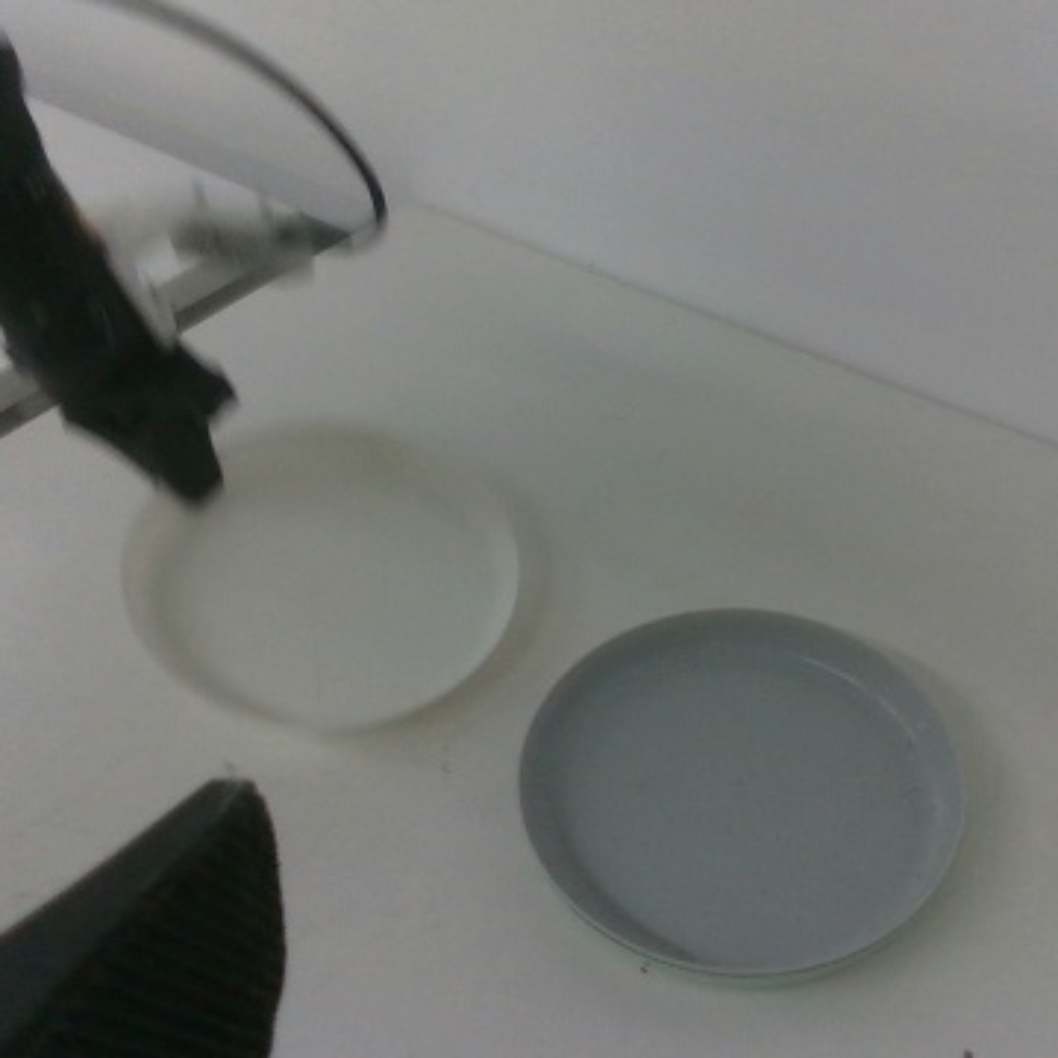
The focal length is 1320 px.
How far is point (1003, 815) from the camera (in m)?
0.550
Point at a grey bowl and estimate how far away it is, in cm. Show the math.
Pixel: (745, 792)
Endpoints: (533, 724), (951, 863)
Apparent size = √((951 − 533)² + (863 − 724)²) = 441 px
Actual size ≈ 18.4 cm
Distance from the camera = focal length × actual size ÷ apparent size = 1320 × 18.4 ÷ 441 = 55.1 cm
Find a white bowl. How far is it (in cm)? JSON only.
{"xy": [324, 574], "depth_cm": 67.3}
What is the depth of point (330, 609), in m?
0.655
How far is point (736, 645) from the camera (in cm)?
62.4
